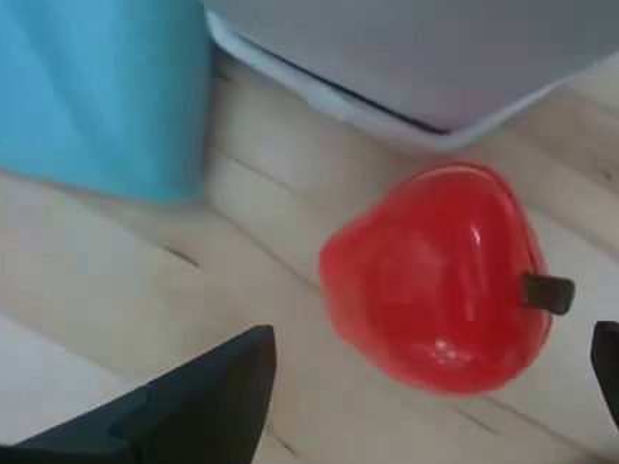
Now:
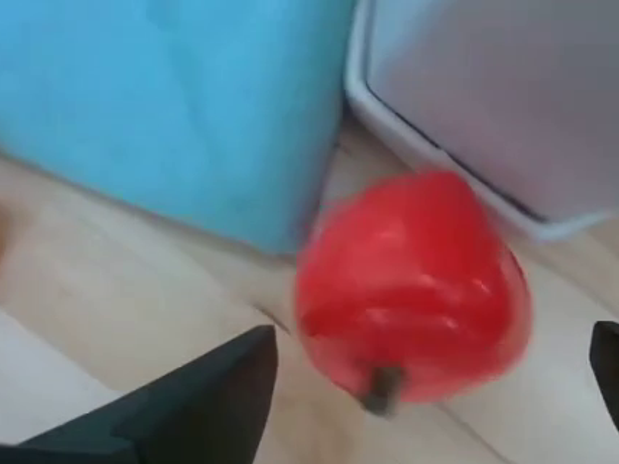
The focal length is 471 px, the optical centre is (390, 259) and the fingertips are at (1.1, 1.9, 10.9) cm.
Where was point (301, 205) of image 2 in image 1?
[186, 158]
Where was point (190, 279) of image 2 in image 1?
[104, 234]
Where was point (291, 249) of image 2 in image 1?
[181, 193]
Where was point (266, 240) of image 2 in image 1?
[157, 194]
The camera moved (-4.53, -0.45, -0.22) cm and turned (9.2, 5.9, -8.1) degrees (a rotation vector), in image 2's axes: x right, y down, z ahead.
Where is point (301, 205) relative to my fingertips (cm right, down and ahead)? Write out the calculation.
Same point in image 1: (186, 158)
Lens distortion: small
Without the rotation = (186, 158) rotated by (-9.2, -5.9, 8.1) degrees = (144, 200)
Shift in x = 144 − 301 = -157 px
Pixels from centre = 144 − 390 = -246 px
Depth = (focal length × move right − pixels from centre × move ahead) ÷ shift = (471 × (-4.53) − (-246) × (-0.22)) ÷ (-157) = (-2133.63 − 54.12) ÷ (-157) = -2187.75 ÷ (-157) = 13.9 cm
Right of the camera = (x − centre x) × depth ÷ focal length = (301 − 390) × 13.9 ÷ 471 = -2.6 cm
Down from the camera = (y − centre y) × depth ÷ focal length = (205 − 259) × 13.9 ÷ 471 = -1.6 cm
From the fingertips = (right, down, depth) − fingertips = (-2.6, -1.6, 13.9) − (1.1, 1.9, 10.9) = (-3.7, -3.5, 3.0) cm
Between the fingers? no
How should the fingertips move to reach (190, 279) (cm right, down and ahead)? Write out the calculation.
Same point in image 1: (104, 234)
Lens distortion: small
Without the rotation = (104, 234) rotated by (-9.2, -5.9, 8.1) degrees = (35, 264)
Shift in x = 35 − 190 = -155 px
Pixels from centre = 35 − 390 = -355 px
Depth = (focal length × move right − pixels from centre × move ahead) ÷ shift = (471 × (-4.53) − (-355) × (-0.22)) ÷ (-155) = (-2133.63 − 78.1) ÷ (-155) = -2211.73 ÷ (-155) = 14.3 cm
Right of the camera = (x − centre x) × depth ÷ focal length = (190 − 390) × 14.3 ÷ 471 = -6.1 cm
Down from the camera = (y − centre y) × depth ÷ focal length = (279 − 259) × 14.3 ÷ 471 = 0.6 cm
From the fingertips = (right, down, depth) − fingertips = (-6.1, 0.6, 14.3) − (1.1, 1.9, 10.9) = (-7.2, -1.3, 3.4) cm
Between the fingers? no
